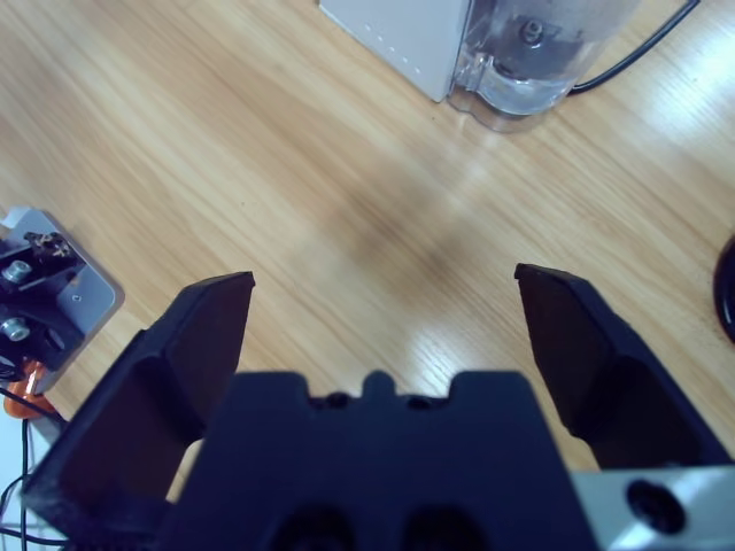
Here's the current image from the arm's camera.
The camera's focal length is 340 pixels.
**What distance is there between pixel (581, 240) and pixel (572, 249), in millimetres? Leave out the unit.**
9

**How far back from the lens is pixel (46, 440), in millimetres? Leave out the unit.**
270

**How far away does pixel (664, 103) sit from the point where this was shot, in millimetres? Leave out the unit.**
247

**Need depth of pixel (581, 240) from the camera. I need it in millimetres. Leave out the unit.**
247

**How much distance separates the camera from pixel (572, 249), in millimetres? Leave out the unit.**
247

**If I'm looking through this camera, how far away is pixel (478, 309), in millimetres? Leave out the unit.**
250

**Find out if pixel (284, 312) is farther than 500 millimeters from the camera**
no

